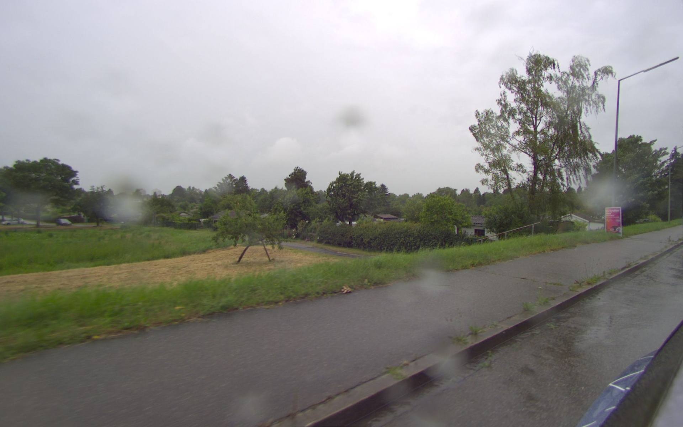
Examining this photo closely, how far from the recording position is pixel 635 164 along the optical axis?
47607 millimetres

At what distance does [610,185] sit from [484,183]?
105ft

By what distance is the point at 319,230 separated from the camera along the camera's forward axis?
1292 inches

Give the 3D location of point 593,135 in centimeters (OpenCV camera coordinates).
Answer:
(1919, -530, 2644)

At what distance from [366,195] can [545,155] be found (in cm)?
1408

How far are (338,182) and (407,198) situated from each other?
259 inches

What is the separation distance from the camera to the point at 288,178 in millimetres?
70218

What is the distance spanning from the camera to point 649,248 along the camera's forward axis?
1324 cm

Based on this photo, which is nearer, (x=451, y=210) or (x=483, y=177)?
(x=451, y=210)

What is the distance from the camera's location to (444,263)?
7.88 metres

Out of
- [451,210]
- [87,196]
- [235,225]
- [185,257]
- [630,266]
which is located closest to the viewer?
[630,266]

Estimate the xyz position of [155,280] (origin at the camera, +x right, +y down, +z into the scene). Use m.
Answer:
(-7.39, 2.77, 14.42)

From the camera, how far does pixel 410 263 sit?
7.58 meters

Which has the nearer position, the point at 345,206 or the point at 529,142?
the point at 529,142

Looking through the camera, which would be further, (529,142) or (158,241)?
(158,241)

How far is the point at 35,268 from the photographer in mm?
22071

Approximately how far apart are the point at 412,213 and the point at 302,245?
32.7 feet

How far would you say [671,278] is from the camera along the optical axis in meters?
8.04

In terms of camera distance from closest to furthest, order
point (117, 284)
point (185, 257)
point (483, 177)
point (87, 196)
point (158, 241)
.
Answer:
point (117, 284) → point (185, 257) → point (483, 177) → point (158, 241) → point (87, 196)

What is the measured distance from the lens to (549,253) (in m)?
11.3

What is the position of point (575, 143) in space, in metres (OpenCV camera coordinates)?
(17.70, -4.73, 26.23)

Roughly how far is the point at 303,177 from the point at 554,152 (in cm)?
4770

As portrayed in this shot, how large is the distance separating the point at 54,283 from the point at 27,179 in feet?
200
